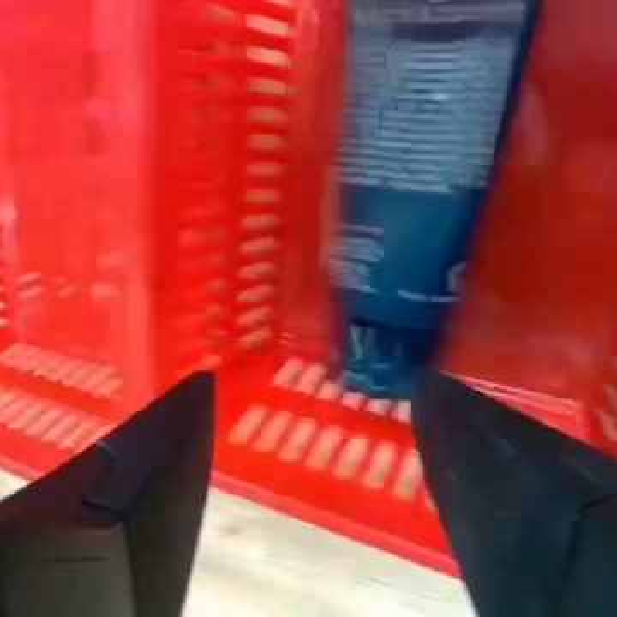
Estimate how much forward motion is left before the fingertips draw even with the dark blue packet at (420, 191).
Roughly 0.036 m.
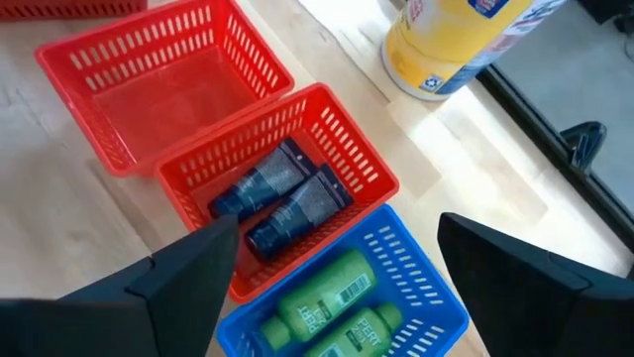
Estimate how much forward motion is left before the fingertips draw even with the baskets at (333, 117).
Roughly 0.185 m.
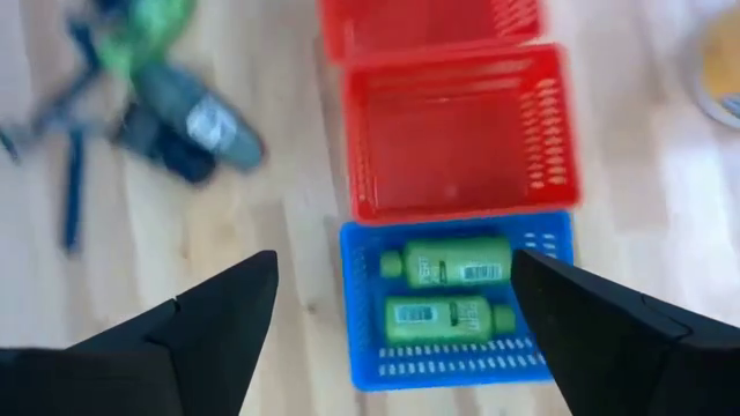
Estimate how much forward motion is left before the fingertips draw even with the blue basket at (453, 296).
Roughly 0.151 m.
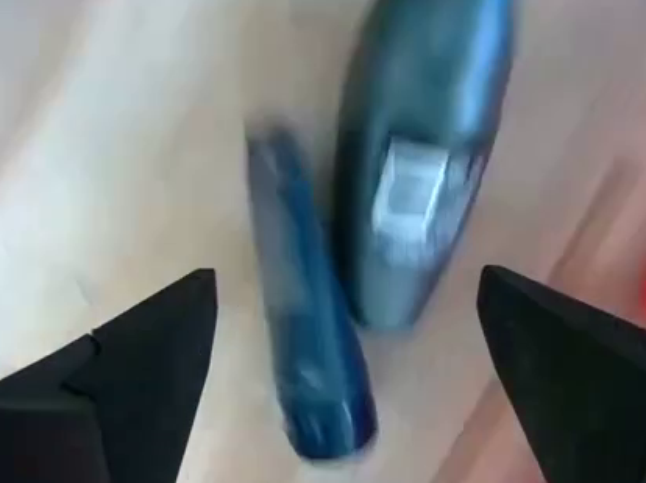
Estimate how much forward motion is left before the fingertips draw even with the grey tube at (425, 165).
Roughly 0.032 m.
